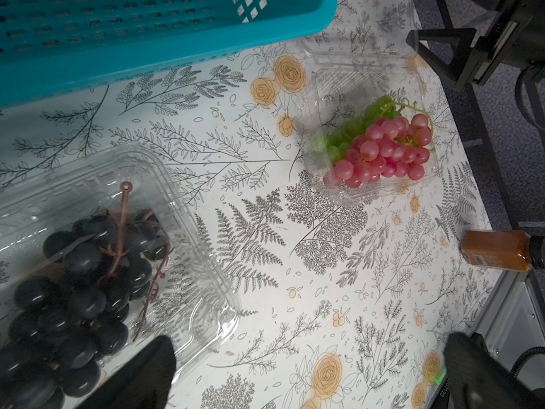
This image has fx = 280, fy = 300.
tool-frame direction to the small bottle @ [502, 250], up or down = Down
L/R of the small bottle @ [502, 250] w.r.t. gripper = Right
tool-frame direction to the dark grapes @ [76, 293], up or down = Down
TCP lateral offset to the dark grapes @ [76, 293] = 13 cm left
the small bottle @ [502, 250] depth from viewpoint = 40 cm
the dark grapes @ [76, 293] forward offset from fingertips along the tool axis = 6 cm
